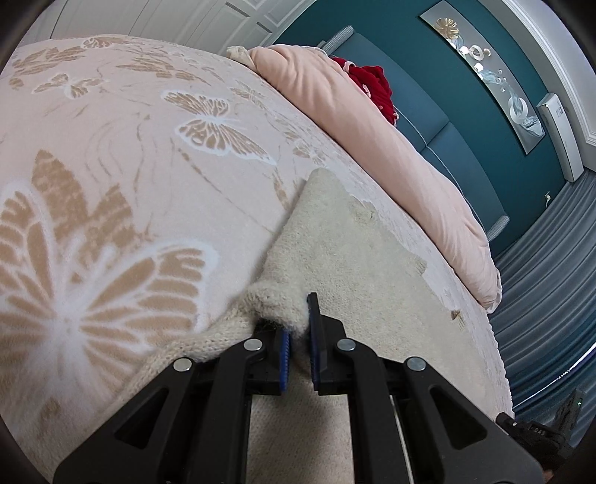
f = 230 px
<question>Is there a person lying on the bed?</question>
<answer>No, nobody can be seen on the bed.</answer>
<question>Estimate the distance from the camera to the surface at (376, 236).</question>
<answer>about 28.3 centimeters</answer>
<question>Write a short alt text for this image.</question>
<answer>A black gripper pinches a pale cloth on a bed in a room with a teal wall.</answer>
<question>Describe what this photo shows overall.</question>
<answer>A black gripper is holding up part of a pale, fuzzy cloth on a bed with a butterfly-patterned cover. A rolled or folded pink bedding item lies along the far side, near a blue-grey padded headboard. Behind it are a teal wall with a decorative panel and grey-blue curtains.</answer>
